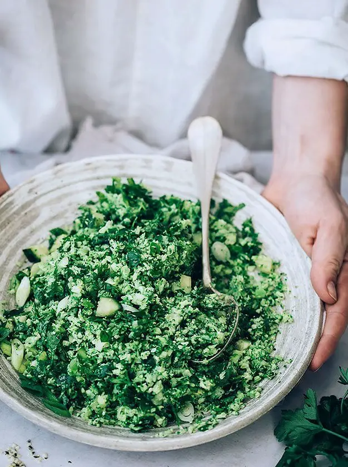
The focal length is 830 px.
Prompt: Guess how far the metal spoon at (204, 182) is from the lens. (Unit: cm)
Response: 67.2 centimeters

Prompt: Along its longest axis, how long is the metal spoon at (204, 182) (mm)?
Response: 195 millimeters

